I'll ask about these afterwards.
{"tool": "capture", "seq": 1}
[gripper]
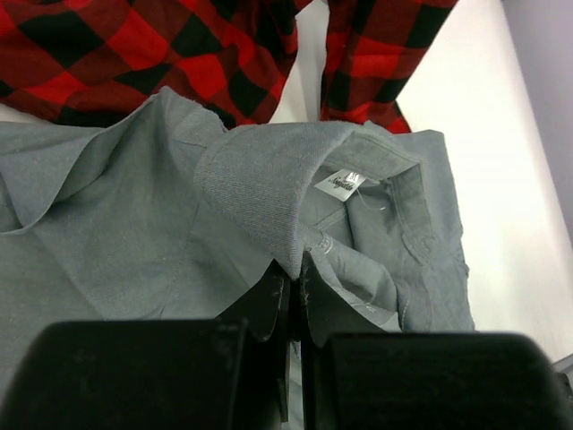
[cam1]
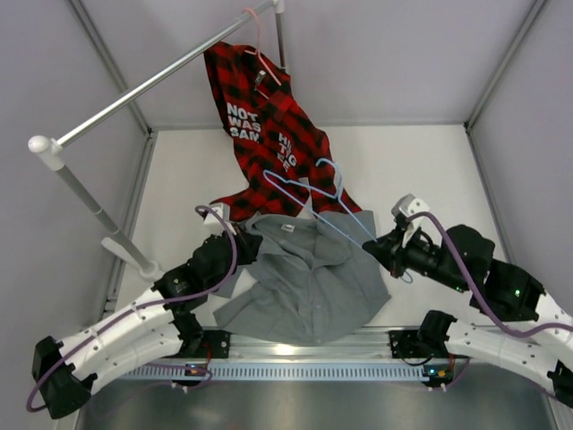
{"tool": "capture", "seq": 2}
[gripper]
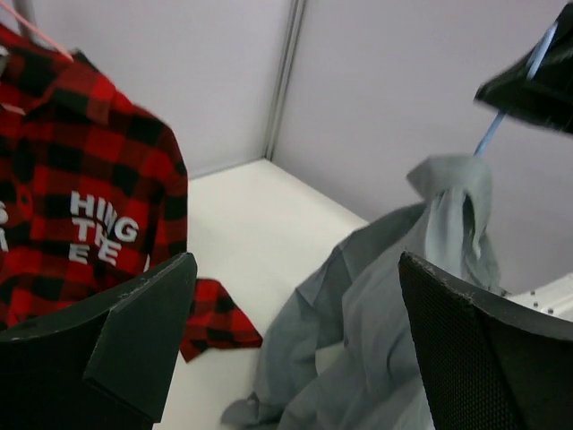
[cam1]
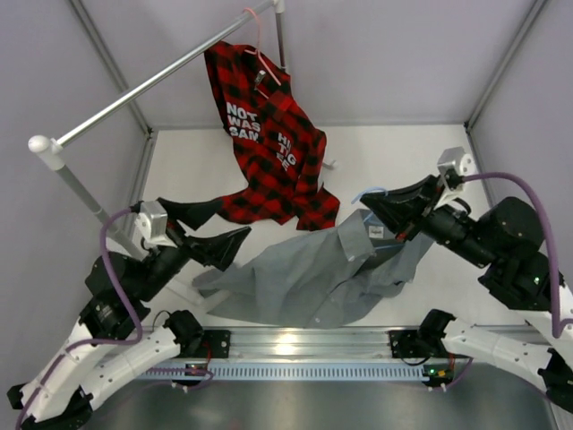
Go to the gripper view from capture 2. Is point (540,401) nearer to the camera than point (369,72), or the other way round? point (540,401)
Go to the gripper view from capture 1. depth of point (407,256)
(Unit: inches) 14 inches
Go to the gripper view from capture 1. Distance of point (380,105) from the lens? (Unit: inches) 14 inches
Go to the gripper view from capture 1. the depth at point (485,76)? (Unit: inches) 24 inches
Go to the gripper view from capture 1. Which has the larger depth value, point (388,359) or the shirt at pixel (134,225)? the shirt at pixel (134,225)
